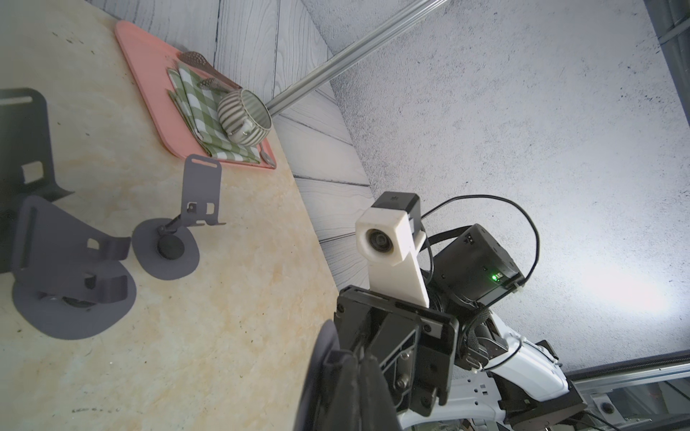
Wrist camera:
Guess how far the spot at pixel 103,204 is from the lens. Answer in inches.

11.1in

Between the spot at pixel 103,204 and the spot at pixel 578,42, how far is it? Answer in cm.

93.8cm

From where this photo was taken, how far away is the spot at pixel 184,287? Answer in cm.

33.6cm

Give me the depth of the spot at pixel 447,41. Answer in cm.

63.6cm

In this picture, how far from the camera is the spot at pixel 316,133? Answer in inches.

29.7in

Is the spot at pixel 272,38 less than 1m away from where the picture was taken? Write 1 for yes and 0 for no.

1

